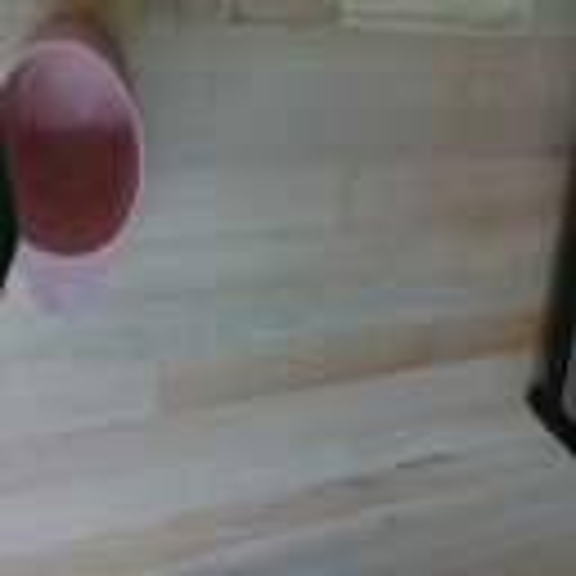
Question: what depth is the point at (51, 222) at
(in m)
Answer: Looks like 0.328 metres.

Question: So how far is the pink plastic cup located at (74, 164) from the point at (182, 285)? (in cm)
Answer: Close to 10.4 centimetres.

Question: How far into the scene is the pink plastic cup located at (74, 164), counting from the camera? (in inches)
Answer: Maybe 15.1 inches.

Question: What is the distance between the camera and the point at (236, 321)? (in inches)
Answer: Around 18.2 inches.

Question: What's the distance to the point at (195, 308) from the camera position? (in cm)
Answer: The point at (195, 308) sits about 44.8 centimetres away.

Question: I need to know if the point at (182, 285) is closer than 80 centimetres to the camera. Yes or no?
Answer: yes

